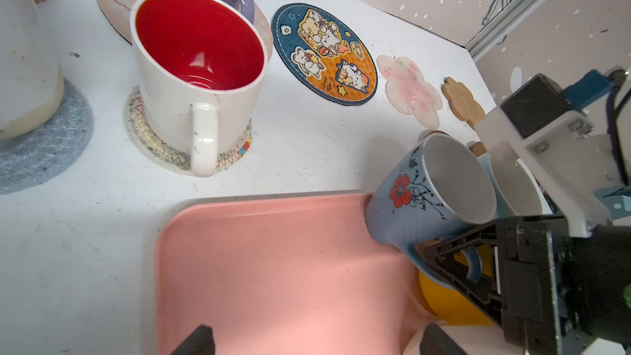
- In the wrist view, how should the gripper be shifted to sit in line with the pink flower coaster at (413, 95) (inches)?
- right: 6.9 inches; up: 1.5 inches
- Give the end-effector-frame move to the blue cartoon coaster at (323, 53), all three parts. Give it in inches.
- right: 0.4 inches; up: 3.9 inches; forward: 13.8 inches
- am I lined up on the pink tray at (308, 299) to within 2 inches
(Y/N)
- N
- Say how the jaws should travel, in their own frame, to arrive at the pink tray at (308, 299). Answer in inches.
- left: 0.2 inches; down: 3.4 inches; forward: 3.6 inches
